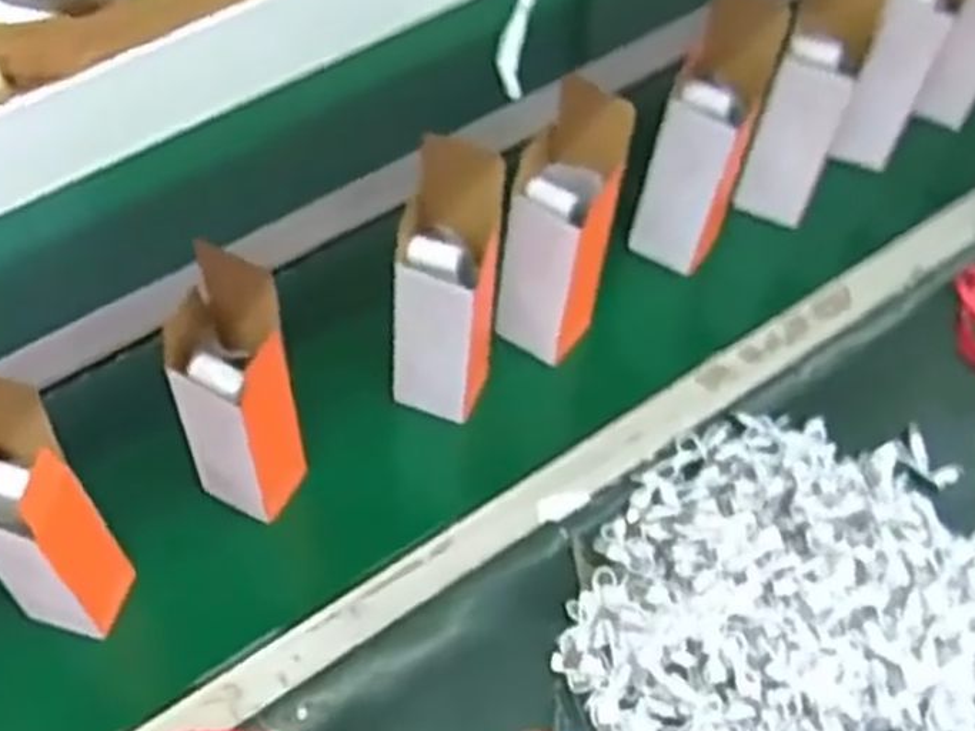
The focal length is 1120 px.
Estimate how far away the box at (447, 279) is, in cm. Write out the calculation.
Edges: (456, 136), (433, 416)
Real span ≈ 21.3 cm
Apparent span = √((456 − 433)² + (416 − 136)²) = 281 px
Distance = focal length × real span / apparent span = 1120 × 21.3 / 281 = 84.9 cm
